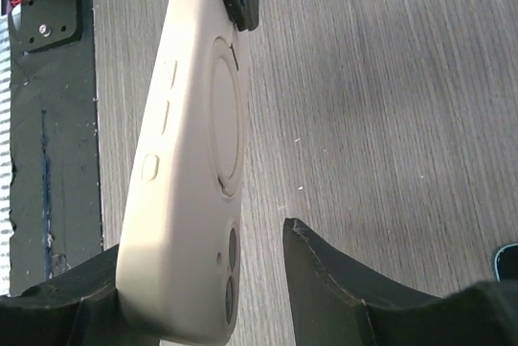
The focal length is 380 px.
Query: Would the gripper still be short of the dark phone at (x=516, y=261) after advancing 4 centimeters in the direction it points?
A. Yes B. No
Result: B
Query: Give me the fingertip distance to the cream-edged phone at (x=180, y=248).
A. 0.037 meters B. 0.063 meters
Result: B
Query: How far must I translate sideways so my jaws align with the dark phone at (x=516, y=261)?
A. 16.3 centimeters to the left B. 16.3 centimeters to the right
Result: B
